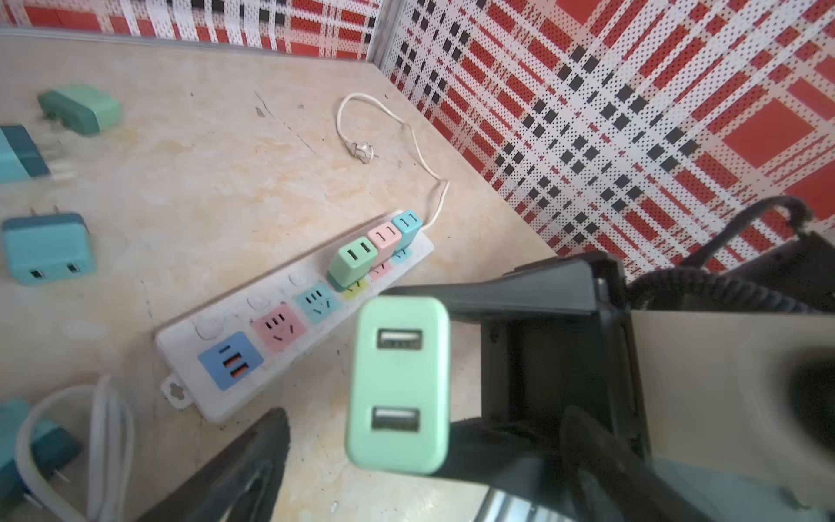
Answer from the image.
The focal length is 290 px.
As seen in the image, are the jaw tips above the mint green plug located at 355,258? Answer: No.
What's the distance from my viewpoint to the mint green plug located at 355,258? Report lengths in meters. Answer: 0.292 meters.
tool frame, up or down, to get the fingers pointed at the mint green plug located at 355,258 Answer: Down.
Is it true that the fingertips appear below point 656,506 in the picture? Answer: No.
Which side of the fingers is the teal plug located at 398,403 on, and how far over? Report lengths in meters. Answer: Left 0.006 meters.
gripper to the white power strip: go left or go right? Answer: Left.
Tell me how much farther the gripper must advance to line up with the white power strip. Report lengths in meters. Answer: 0.166 meters.
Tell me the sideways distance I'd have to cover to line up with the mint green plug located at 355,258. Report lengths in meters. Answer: Left 0.065 meters.
